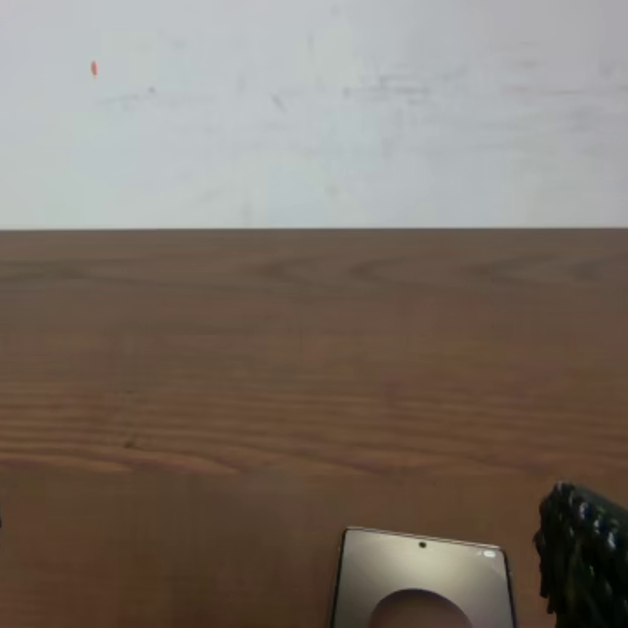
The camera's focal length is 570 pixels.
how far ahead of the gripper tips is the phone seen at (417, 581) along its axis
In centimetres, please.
About 10.4 cm.

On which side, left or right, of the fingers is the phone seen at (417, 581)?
Going by the photo, right.

